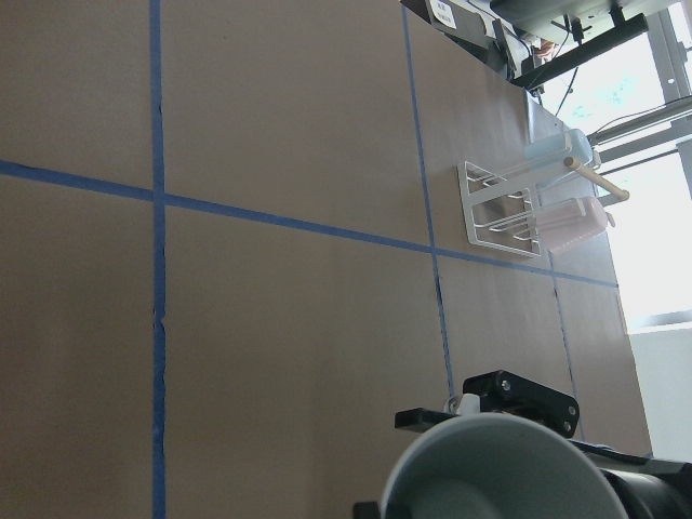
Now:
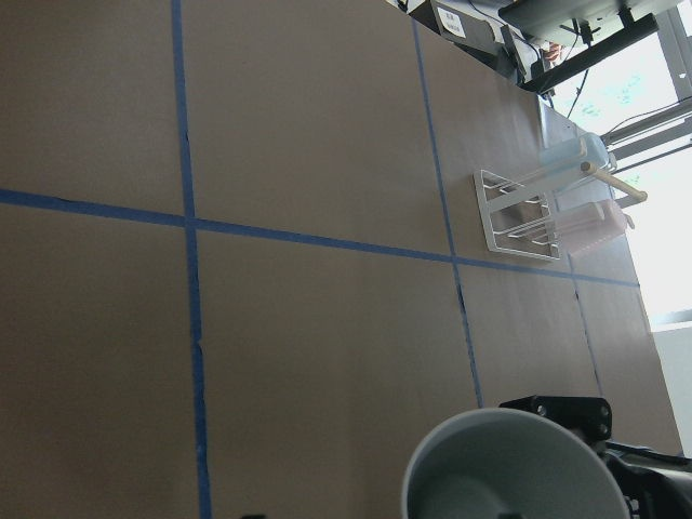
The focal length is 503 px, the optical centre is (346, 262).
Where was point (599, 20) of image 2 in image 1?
[590, 18]
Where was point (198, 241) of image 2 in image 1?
[166, 217]
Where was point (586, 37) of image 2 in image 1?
[577, 35]
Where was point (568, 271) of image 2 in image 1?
[548, 268]
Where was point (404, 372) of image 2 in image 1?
[377, 361]
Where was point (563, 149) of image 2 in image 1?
[548, 144]
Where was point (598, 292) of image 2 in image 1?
[577, 290]
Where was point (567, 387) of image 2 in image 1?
[541, 383]
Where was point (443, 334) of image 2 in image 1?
[419, 325]
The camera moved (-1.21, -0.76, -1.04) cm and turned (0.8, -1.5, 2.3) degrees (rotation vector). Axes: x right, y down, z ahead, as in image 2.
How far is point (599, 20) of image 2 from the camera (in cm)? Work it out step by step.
Match in image 1: (590, 18)
Lens distortion: small
Without the rotation = (590, 18) rotated by (-0.8, 1.5, -2.3) degrees = (595, 14)
Disparity in y = 14 − 20 = -6 px, too small to triangulate
Depth by eye ≈ 110.1 cm
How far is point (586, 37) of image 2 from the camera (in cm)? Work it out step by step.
Match in image 1: (577, 35)
Lens distortion: small
Without the rotation = (577, 35) rotated by (-0.8, 1.5, -2.3) degrees = (582, 31)
Disparity in y = 31 − 37 = -6 px, too small to triangulate
Depth by eye ≈ 115.8 cm
